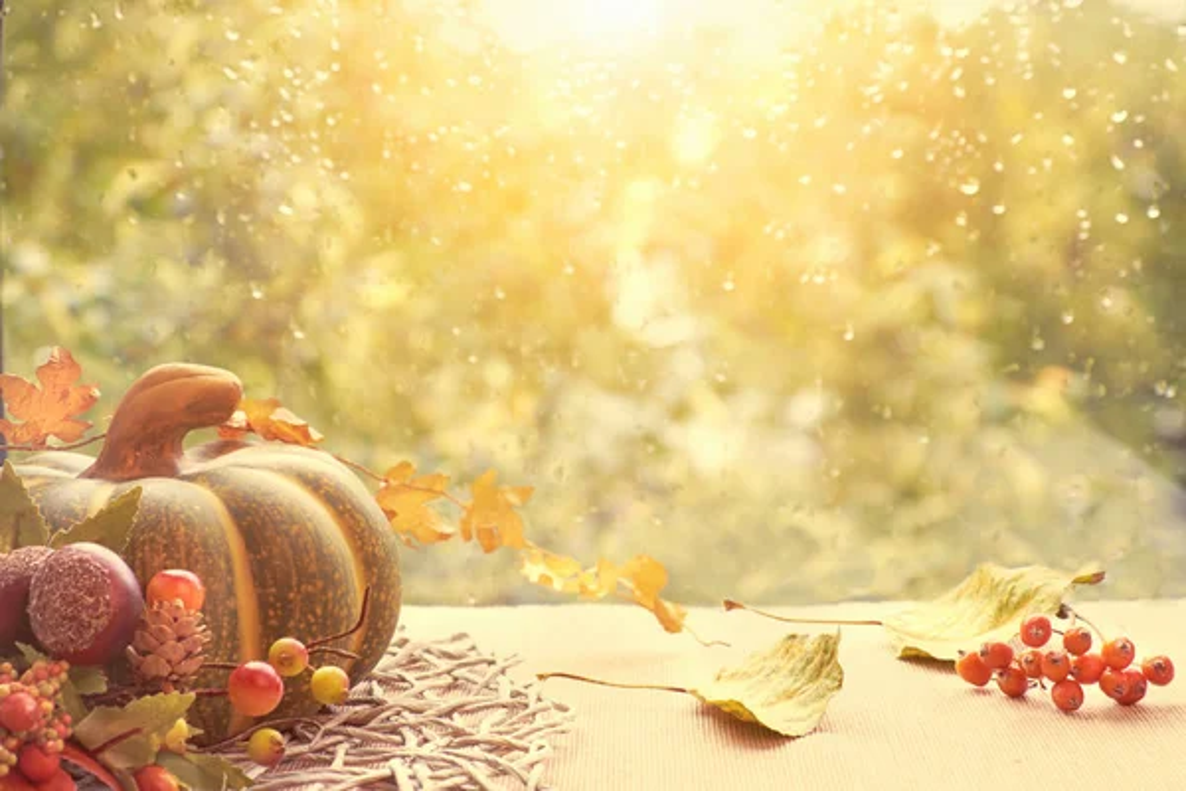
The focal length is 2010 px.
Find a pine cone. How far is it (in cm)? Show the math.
Pixel: (169, 647)
Opposite edges: (159, 687), (180, 602)
Apparent size = sqrt((180 - 159)^2 + (687 - 602)^2) = 88 px
Actual size ≈ 3.1 cm
Distance from the camera = focal length * actual size / apparent size = 2010 * 3.1 / 88 = 70.8 cm
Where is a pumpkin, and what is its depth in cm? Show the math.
Pixel: (238, 530)
Opposite edges: (111, 424), (380, 653)
Apparent size = sqrt((380 - 111)^2 + (653 - 424)^2) = 353 px
Actual size ≈ 14.1 cm
Distance from the camera = focal length * actual size / apparent size = 2010 * 14.1 / 353 = 80.3 cm
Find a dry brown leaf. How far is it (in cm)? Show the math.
Pixel: (983, 610)
Opposite edges: (892, 641), (1098, 568)
Apparent size = sqrt((1098 - 892)^2 + (641 - 568)^2) = 219 px
Actual size ≈ 10.3 cm
Distance from the camera = focal length * actual size / apparent size = 2010 * 10.3 / 219 = 94.5 cm
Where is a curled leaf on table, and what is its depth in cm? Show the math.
Pixel: (767, 685)
Opposite edges: (538, 677), (843, 681)
Apparent size = sqrt((843 - 538)^2 + (681 - 677)^2) = 305 px
Actual size ≈ 12.9 cm
Distance from the camera = focal length * actual size / apparent size = 2010 * 12.9 / 305 = 85.0 cm
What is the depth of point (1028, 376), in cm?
121.3
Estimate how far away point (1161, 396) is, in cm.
121.2
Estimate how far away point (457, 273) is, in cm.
120.5
